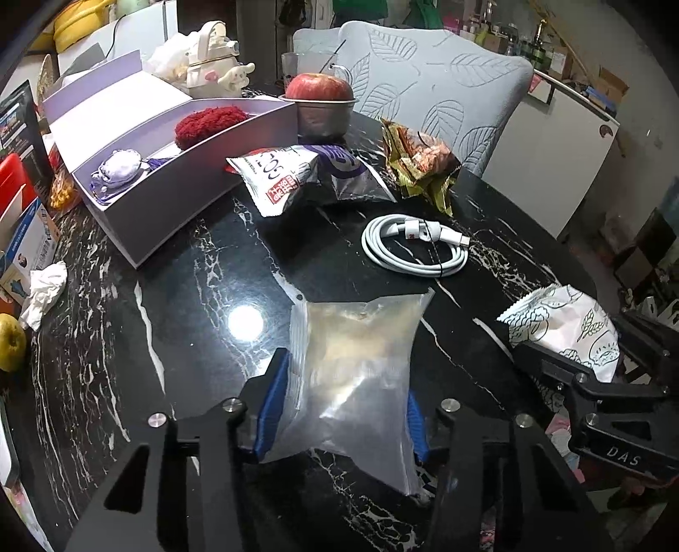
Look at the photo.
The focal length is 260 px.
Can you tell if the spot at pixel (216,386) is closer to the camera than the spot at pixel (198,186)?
Yes
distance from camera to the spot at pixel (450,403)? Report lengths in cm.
Depth: 7.5 centimetres.
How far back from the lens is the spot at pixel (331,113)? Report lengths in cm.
Around 24.0 centimetres.
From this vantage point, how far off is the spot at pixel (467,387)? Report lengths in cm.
Around 12.4 centimetres.
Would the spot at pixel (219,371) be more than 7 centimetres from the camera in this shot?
Yes
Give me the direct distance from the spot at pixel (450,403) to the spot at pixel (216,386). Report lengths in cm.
About 11.1 centimetres.
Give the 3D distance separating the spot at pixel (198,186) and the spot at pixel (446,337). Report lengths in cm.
They're about 21.6 centimetres apart.
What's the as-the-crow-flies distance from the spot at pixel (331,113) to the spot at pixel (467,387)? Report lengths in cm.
Somewhere around 28.3 centimetres.
